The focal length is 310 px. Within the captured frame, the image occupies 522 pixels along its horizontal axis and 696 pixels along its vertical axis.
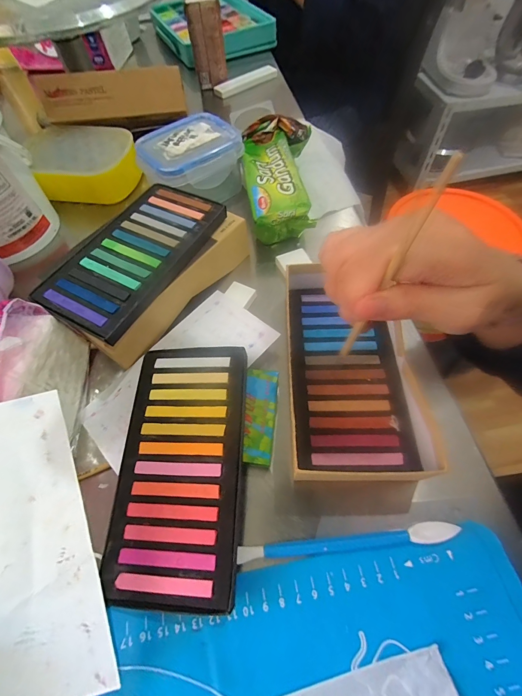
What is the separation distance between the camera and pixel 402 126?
1300mm

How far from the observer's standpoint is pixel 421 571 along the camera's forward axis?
184 mm

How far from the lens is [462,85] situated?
1.13m

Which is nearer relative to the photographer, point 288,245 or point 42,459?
point 42,459

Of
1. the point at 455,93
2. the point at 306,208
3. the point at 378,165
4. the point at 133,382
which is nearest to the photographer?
the point at 133,382

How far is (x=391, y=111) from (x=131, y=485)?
1.54 meters

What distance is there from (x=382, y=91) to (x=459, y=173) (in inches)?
25.00

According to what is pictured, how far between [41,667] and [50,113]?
1.690ft

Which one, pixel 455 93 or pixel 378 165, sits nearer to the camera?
pixel 455 93

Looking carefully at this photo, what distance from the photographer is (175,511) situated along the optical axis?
0.624 ft

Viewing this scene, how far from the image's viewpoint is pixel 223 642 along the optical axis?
6.81 inches

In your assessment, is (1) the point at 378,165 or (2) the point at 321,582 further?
(1) the point at 378,165

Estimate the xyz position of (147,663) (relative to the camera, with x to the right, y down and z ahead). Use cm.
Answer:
(-6.2, 17.4, 16.9)

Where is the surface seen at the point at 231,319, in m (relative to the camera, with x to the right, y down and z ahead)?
(-0.026, -0.025, 0.264)

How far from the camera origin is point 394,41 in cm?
87.9

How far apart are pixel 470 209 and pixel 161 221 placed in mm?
524

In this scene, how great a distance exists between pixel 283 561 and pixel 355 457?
0.08 m

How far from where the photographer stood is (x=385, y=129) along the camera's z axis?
128.4 cm

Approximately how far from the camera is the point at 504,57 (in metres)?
1.14

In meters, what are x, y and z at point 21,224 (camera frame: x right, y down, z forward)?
(-0.245, -0.126, 0.314)

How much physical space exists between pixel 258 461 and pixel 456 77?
160.0cm

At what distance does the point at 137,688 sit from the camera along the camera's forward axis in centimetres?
16.4

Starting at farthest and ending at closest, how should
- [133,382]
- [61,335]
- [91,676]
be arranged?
[133,382] → [61,335] → [91,676]
